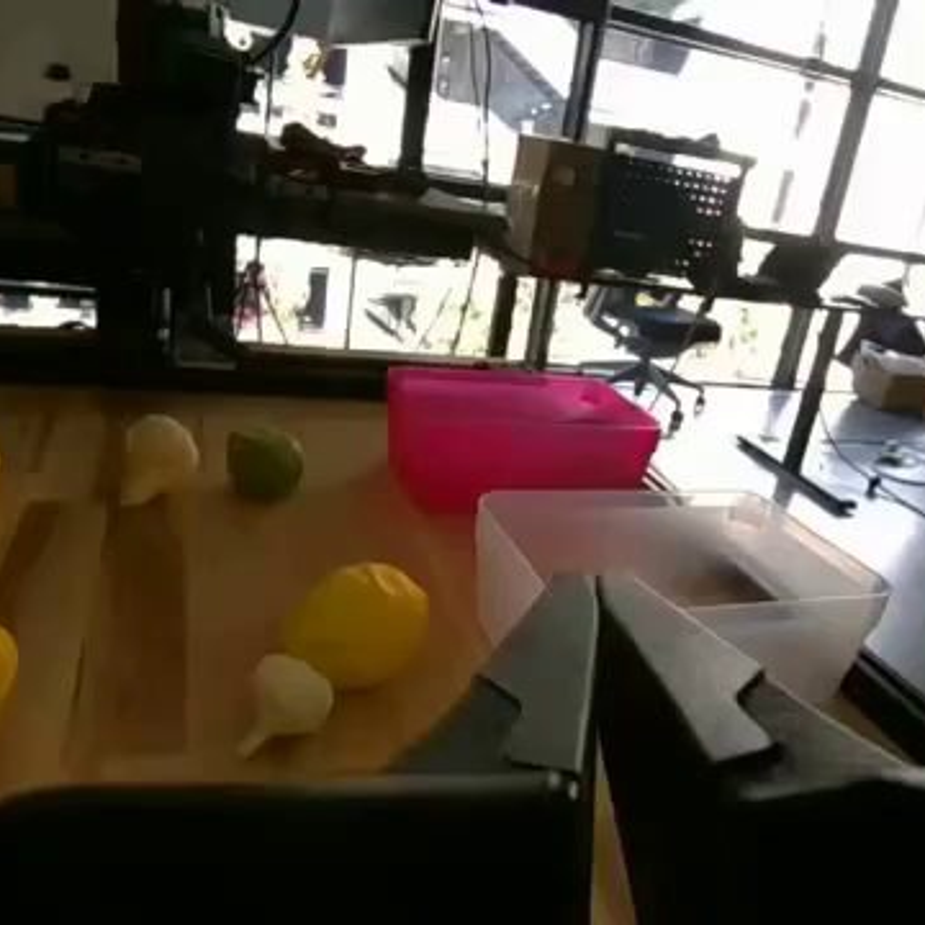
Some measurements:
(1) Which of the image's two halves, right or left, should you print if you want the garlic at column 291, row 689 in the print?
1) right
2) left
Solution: 2
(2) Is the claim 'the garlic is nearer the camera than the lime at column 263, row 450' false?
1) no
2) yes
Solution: 1
